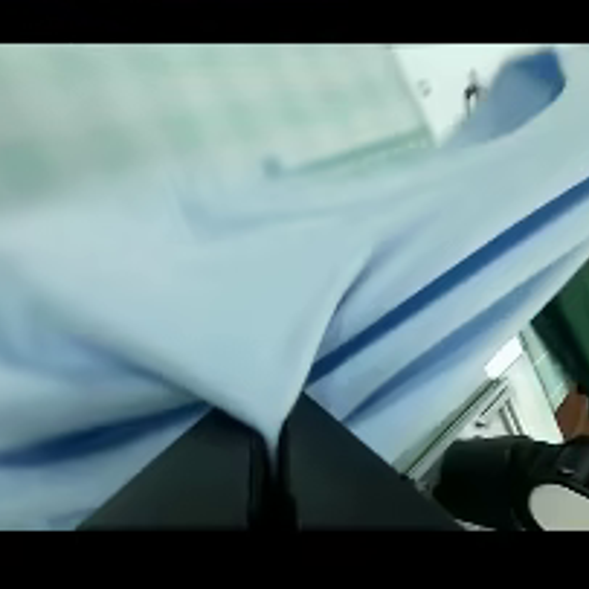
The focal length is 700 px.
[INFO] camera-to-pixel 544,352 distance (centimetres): 90
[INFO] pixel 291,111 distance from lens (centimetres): 68
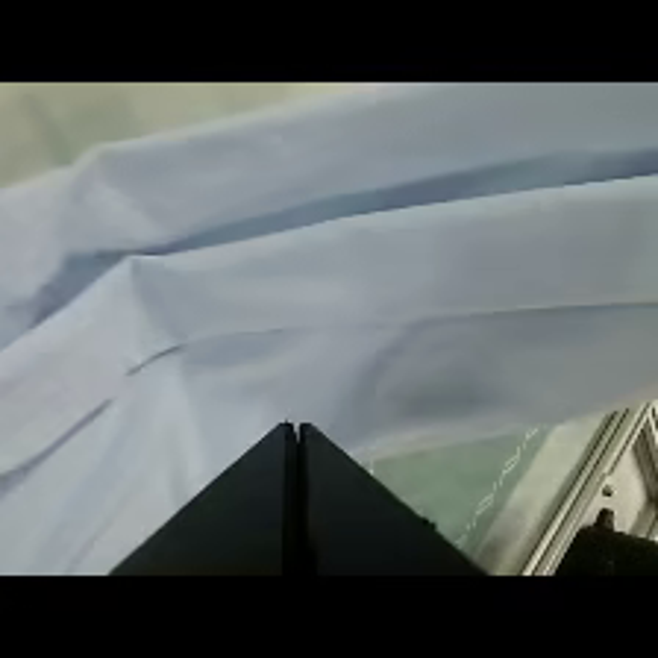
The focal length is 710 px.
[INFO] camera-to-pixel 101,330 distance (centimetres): 25
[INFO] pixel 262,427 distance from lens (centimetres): 31
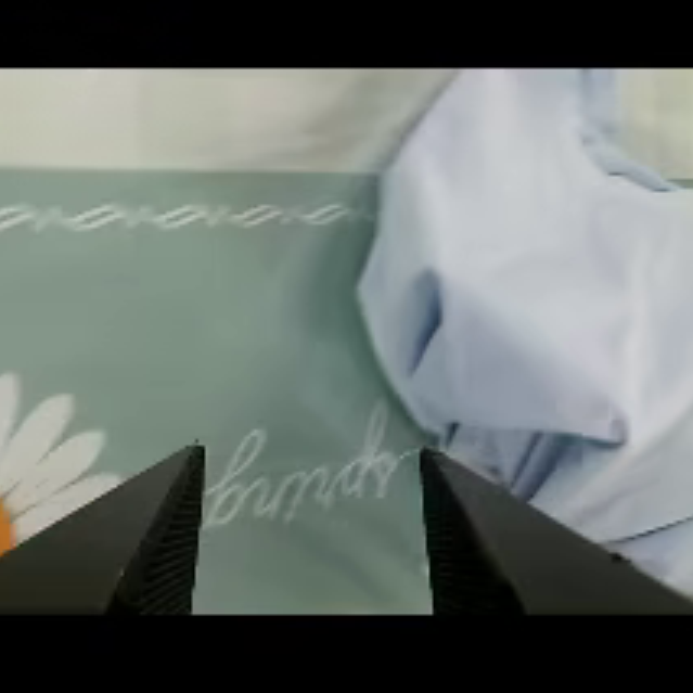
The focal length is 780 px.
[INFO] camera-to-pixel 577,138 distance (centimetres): 44
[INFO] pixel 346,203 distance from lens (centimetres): 36
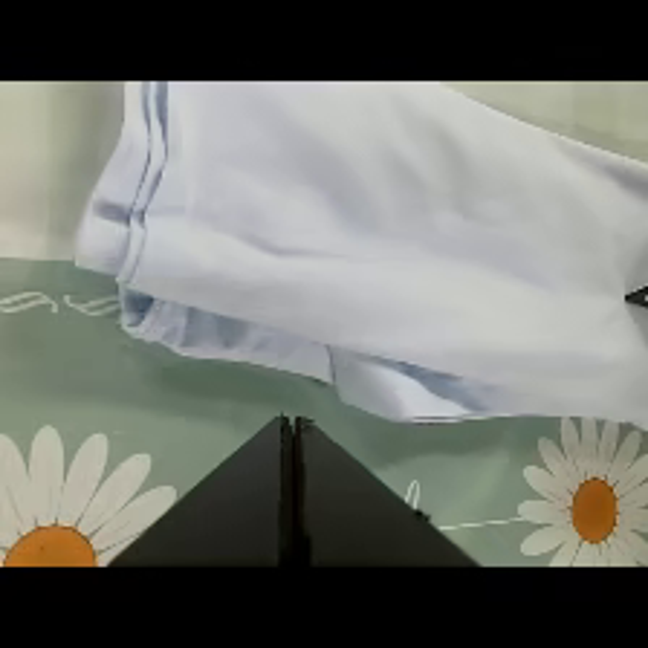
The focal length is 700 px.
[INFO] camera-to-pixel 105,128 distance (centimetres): 31
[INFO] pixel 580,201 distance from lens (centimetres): 42
